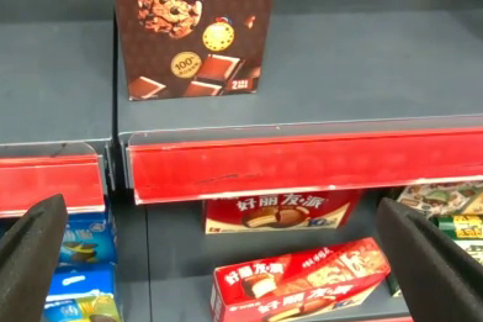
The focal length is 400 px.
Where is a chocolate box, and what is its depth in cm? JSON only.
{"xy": [192, 41], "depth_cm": 28.4}
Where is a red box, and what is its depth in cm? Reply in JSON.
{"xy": [272, 290], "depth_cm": 56.0}
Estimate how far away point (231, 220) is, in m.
0.701
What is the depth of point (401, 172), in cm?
31.3
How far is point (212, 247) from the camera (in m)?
0.715
